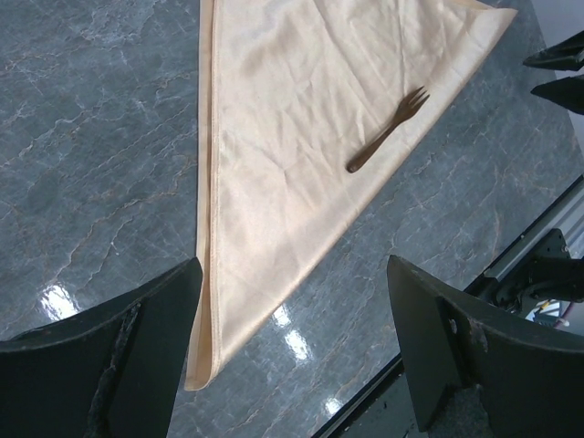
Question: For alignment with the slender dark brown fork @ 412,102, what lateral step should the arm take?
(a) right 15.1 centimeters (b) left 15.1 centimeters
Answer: (a) right 15.1 centimeters

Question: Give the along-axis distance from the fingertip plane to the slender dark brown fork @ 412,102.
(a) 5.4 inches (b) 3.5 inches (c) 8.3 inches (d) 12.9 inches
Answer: (d) 12.9 inches

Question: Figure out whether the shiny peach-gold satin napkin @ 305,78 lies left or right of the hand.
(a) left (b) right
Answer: (b) right

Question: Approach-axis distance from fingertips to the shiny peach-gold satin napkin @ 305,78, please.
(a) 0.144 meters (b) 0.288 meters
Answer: (b) 0.288 meters

